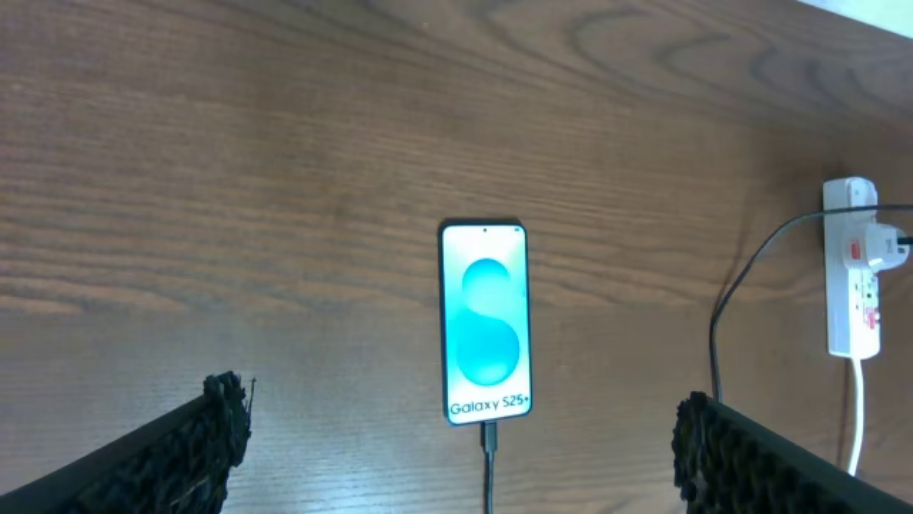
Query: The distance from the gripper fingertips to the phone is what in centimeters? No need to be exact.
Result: 28
